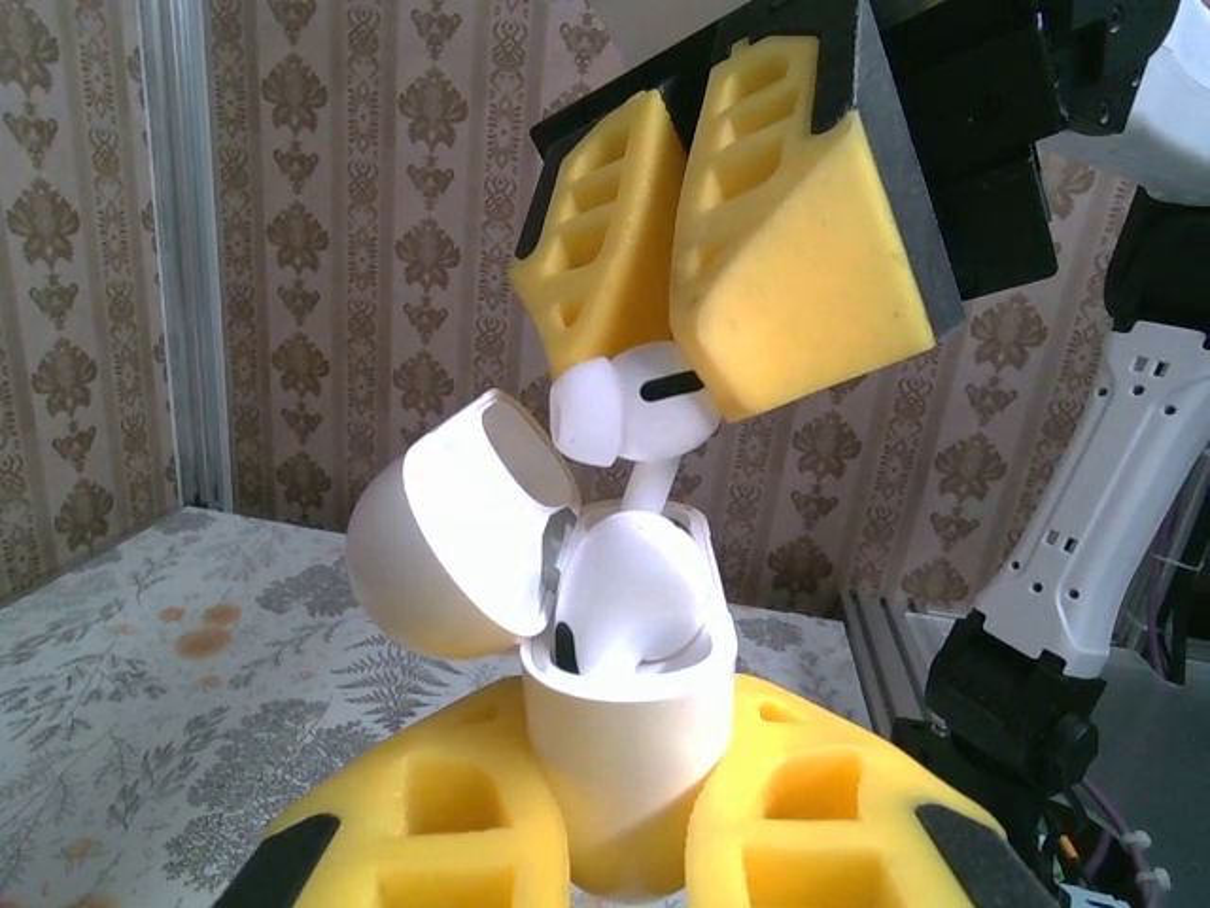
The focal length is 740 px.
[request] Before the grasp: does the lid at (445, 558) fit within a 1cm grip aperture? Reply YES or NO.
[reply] NO
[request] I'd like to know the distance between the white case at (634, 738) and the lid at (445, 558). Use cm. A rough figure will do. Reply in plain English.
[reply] ~2cm
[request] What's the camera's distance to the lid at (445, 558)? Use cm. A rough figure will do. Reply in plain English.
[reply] It's about 6cm away.
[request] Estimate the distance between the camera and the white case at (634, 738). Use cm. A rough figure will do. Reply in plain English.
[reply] It's roughly 6cm from the lens.
